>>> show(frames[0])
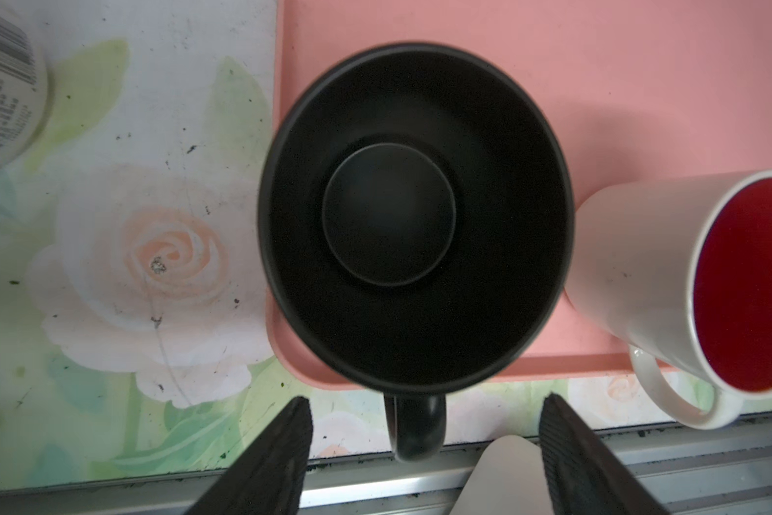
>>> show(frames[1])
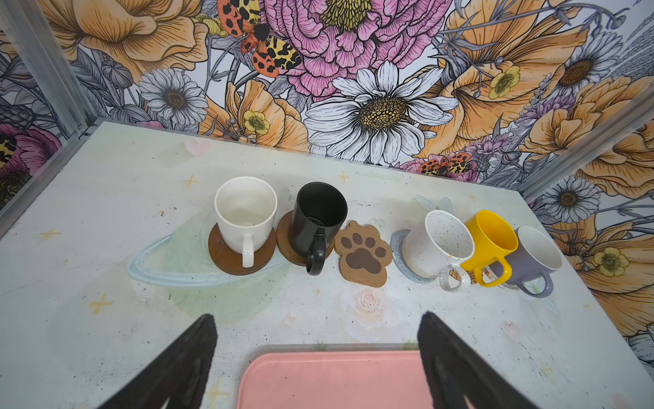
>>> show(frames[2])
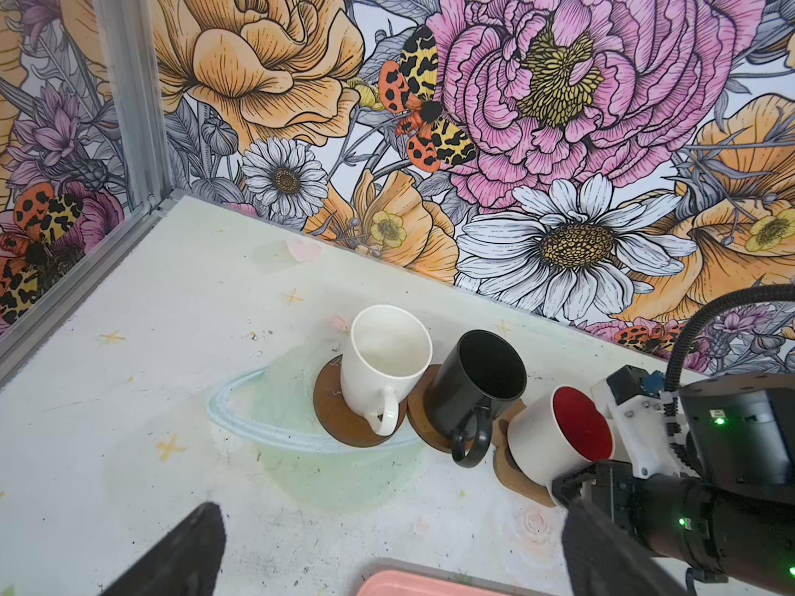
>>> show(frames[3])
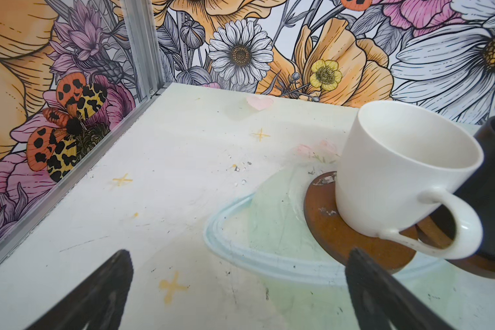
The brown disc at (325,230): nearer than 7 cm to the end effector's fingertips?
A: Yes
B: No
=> B: No
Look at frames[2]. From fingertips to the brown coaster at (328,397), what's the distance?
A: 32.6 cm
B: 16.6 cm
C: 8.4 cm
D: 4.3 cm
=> A: 32.6 cm
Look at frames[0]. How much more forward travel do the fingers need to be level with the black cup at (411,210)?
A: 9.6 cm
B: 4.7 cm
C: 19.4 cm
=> A: 9.6 cm
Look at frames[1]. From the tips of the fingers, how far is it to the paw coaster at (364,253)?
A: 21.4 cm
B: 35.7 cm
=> B: 35.7 cm
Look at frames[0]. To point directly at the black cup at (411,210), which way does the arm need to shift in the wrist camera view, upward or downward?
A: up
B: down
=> A: up
